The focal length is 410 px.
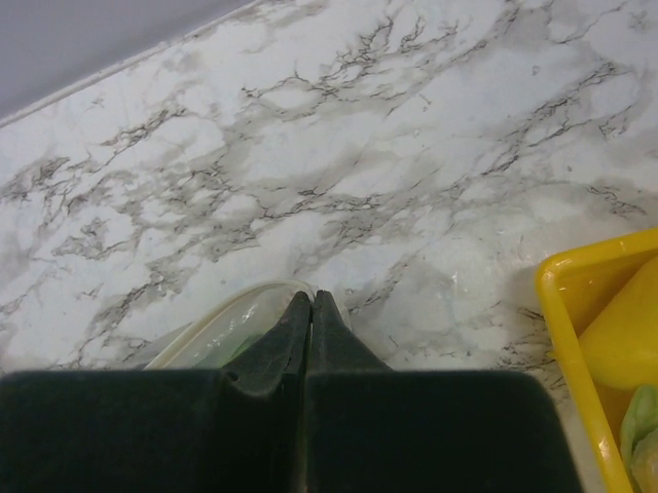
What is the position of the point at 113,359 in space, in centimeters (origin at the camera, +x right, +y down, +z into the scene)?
(-20.5, 10.5, 37.6)

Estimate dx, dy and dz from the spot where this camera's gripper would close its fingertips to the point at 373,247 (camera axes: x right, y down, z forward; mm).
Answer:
(40, -21, 181)

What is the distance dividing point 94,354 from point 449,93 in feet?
1.314

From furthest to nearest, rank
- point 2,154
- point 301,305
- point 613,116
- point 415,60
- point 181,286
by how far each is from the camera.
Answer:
point 2,154
point 181,286
point 415,60
point 613,116
point 301,305

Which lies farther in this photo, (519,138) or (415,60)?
(415,60)

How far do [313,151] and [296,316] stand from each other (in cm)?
26.0

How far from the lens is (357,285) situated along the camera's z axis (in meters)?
0.329

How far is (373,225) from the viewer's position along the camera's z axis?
0.332 meters

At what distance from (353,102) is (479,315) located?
0.207 metres

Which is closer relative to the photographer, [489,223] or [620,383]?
[620,383]

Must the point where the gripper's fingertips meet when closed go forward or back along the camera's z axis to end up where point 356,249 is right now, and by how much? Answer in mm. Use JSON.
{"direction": "forward", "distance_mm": 184}

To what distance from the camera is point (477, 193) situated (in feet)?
1.034

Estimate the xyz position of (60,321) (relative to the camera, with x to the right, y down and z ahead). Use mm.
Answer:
(-270, 73, 397)

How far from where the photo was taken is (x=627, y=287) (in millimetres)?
253

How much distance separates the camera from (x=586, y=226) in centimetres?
29.3

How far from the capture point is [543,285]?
240 mm

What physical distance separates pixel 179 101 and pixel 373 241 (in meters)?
0.241

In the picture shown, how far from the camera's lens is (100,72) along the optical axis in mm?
426

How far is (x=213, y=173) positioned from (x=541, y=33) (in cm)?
30.2

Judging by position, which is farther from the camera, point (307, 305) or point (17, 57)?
point (17, 57)

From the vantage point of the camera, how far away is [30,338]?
404 mm

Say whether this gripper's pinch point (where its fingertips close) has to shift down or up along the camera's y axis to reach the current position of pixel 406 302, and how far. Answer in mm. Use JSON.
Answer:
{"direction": "down", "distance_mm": 23}

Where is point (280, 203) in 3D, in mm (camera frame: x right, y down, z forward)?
(-45, -39, 355)

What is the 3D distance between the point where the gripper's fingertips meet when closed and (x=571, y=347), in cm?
16.9

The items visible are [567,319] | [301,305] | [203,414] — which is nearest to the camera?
[203,414]

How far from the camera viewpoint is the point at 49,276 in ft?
1.337

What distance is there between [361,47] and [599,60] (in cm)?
18.9
